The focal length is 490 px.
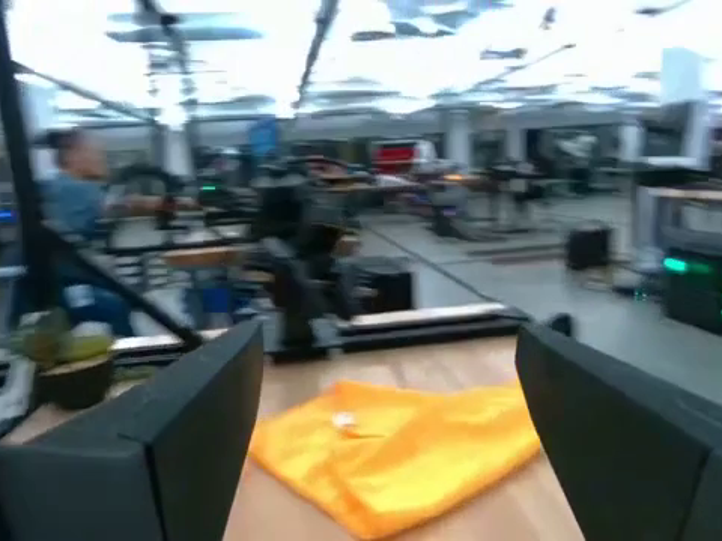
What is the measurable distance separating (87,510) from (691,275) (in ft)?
12.852

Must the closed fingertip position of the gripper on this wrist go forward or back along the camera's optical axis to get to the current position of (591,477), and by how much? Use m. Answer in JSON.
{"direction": "back", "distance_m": 0.028}

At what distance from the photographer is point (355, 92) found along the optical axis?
5.093 meters

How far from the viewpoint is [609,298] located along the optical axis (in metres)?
4.036

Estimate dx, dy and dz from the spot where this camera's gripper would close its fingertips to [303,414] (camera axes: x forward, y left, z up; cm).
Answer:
(45.0, 7.5, -14.7)

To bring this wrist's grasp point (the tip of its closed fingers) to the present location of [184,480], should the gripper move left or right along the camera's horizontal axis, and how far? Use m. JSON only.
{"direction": "left", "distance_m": 0.034}

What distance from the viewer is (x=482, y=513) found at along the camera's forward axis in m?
0.385

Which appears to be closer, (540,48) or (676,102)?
(676,102)

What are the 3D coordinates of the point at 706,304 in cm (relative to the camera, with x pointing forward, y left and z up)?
(320.3, -224.7, -22.1)

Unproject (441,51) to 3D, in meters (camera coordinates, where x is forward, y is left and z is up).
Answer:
(4.944, -0.810, 2.217)

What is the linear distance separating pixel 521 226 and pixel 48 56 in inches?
189.92

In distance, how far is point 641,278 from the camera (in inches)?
157.00

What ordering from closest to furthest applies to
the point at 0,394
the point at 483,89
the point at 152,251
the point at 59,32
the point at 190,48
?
the point at 0,394 → the point at 152,251 → the point at 59,32 → the point at 190,48 → the point at 483,89

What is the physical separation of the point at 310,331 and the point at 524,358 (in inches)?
26.89

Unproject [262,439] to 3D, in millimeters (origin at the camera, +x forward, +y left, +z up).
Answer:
(510, 104, -179)

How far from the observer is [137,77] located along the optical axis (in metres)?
4.264

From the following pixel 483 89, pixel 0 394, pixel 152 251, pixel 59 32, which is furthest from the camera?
pixel 483 89

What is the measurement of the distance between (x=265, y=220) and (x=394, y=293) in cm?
212.1

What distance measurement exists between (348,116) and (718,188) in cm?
332.0

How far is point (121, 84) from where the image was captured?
4.216m

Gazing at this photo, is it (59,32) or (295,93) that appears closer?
(59,32)

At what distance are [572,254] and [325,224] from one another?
477.5 centimetres

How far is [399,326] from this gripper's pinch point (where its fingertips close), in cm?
72.0

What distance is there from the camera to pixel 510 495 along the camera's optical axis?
402 mm

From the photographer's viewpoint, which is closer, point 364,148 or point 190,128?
point 190,128

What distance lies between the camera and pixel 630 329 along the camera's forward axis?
334.9cm

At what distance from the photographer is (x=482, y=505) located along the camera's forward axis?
39.2 centimetres
